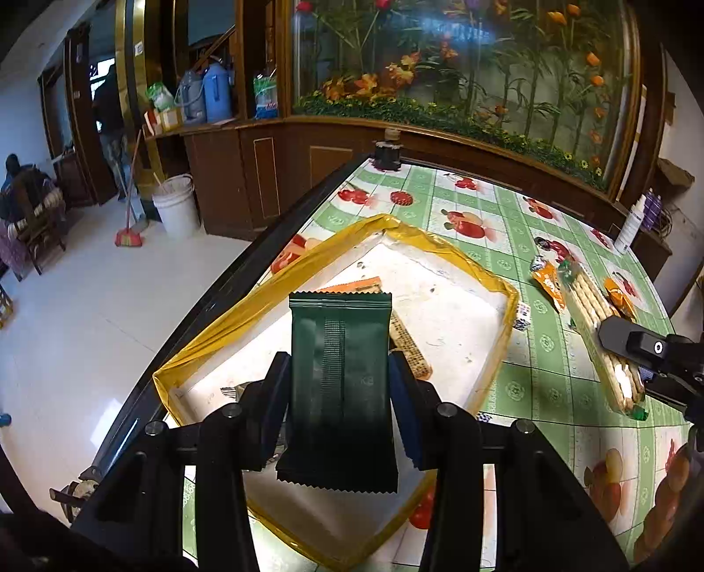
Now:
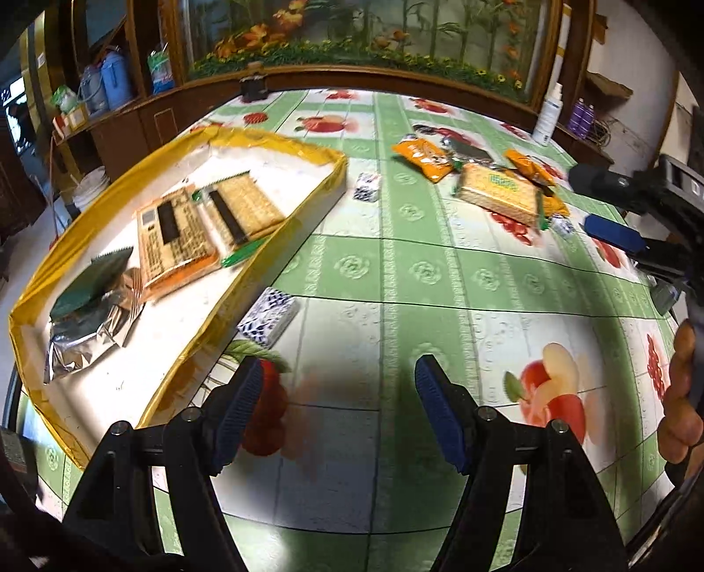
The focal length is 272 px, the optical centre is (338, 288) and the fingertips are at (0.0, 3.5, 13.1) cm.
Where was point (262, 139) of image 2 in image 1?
[444, 249]
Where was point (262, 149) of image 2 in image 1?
[440, 258]
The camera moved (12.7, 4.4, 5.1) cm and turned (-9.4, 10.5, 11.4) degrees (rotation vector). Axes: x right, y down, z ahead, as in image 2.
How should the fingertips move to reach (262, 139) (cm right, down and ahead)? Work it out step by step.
Same point in image 1: (444, 249)
Lens distortion: too large to triangulate
Depth by eye ≈ 24.1 cm
Right of the camera ≈ -7.7 cm
Down from the camera ≈ -15.3 cm
From the fingertips = (right, down, depth) - fingertips = (-7.7, -15.3, 24.1) - (0.0, 3.5, 13.1) = (-7.7, -18.8, 11.0) cm
Would the fingertips close on that exact spot? no
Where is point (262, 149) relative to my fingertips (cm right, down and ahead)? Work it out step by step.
Same point in image 1: (440, 258)
Lens distortion: too large to triangulate
Depth by eye ≈ 24.7 cm
Right of the camera ≈ -7.9 cm
Down from the camera ≈ -14.4 cm
From the fingertips = (right, down, depth) - fingertips = (-7.9, -14.4, 24.7) - (0.0, 3.5, 13.1) = (-7.9, -17.9, 11.6) cm
Would the fingertips close on that exact spot? no
